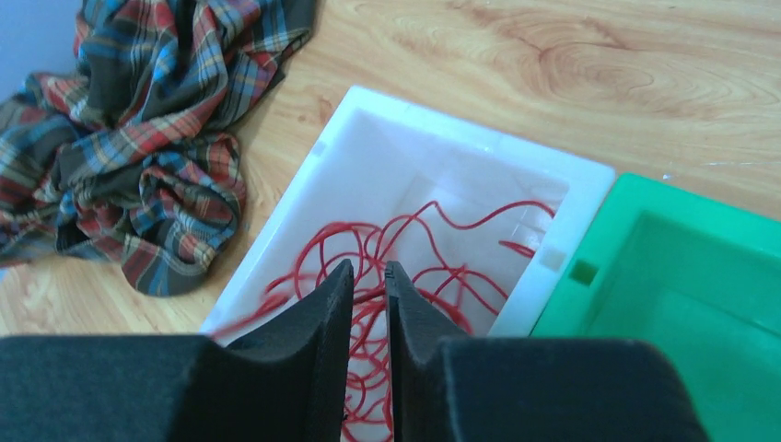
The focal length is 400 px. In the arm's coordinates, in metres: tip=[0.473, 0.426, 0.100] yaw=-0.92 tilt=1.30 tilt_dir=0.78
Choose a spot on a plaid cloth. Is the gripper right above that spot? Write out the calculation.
Plaid cloth: at (122, 189)
Going straight down, the gripper lands at: (437, 307)
Gap right in the picture ≈ -0.231 m
Gap up in the picture ≈ 0.099 m
Picture right, in the arm's axes = (cos(yaw), sin(yaw)) = (cos(-0.92), sin(-0.92)) = (0.606, -0.796)
Picture up, in the arm's axes = (-sin(yaw), cos(yaw)) = (0.796, 0.606)
Move = gap right × picture right + gap up × picture up = -0.231 × (0.606, -0.796) + 0.099 × (0.796, 0.606) = (-0.061, 0.244) m
New position = tip + move = (0.473, 0.426) + (-0.061, 0.244) = (0.412, 0.670) m
Length of the move = √((-0.061)² + 0.244²) = 0.252 m
Lined up (within 0.02 m)? 0.252 ≥ 0.02, so no
